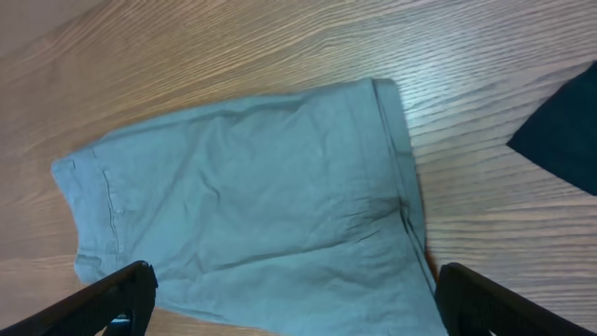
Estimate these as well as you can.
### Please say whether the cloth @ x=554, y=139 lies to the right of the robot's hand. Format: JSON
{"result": true}

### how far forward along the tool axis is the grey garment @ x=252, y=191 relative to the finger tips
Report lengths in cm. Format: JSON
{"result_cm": 25.2}

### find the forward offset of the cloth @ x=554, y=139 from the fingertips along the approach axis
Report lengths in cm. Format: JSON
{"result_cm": 18.3}

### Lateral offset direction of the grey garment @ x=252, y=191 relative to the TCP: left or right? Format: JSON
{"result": "left"}

